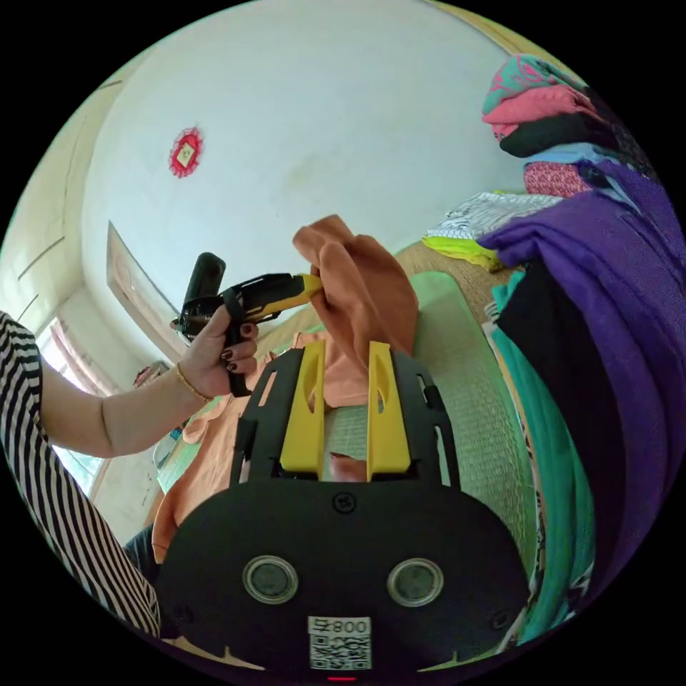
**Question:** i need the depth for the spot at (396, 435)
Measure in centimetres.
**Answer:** 6.8 cm

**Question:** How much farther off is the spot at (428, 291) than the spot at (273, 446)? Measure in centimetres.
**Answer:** 35.0 cm

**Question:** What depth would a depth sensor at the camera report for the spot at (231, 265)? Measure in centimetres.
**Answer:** 89.6 cm

